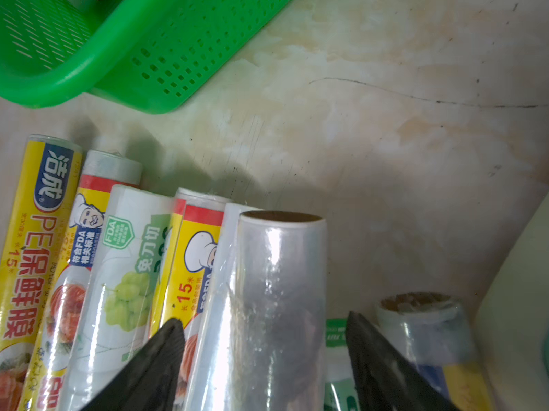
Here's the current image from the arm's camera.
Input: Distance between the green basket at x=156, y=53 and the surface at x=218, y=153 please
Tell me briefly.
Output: 7 centimeters
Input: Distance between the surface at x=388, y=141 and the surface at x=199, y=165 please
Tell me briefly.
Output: 14 centimeters
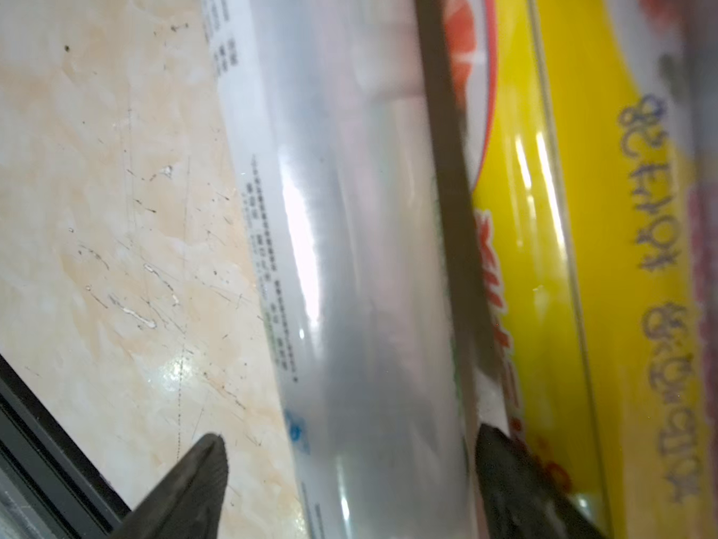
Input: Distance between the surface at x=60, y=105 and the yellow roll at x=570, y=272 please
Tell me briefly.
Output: 19 centimeters
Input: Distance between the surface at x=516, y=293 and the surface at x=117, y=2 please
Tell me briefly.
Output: 16 centimeters
